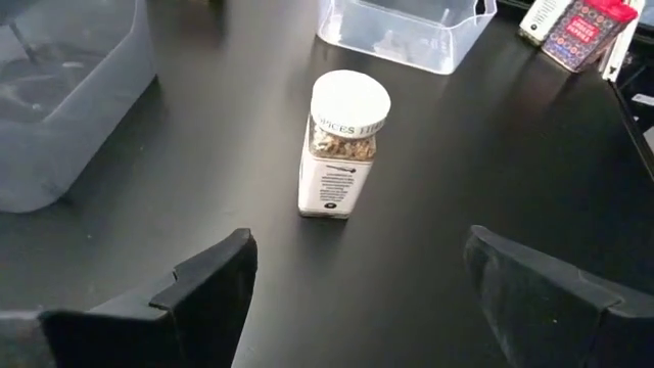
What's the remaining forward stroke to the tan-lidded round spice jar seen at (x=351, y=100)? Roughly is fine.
94 mm
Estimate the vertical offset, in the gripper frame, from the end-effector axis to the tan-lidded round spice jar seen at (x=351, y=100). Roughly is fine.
38 mm up
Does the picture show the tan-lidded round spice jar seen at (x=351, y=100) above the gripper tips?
yes
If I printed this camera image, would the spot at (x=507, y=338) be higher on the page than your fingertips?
no
